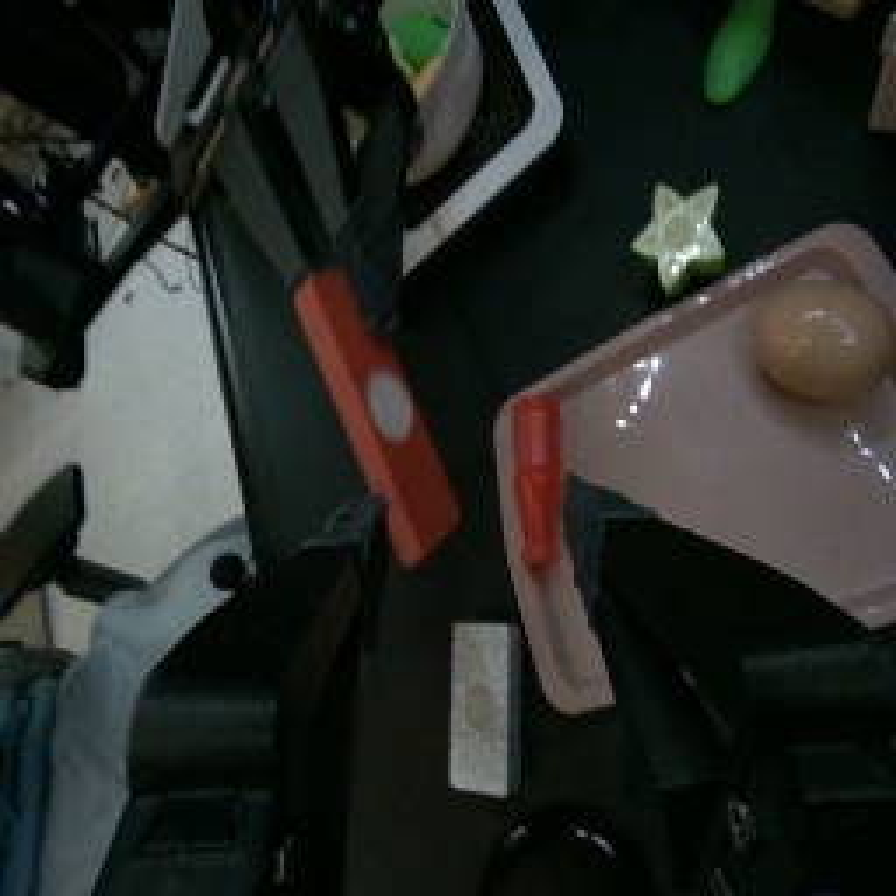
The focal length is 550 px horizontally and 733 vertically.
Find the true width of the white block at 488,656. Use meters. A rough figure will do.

0.04

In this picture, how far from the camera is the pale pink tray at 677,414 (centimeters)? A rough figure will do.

33

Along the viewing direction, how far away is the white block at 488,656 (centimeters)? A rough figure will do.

34

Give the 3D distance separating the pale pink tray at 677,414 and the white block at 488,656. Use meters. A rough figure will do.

0.16

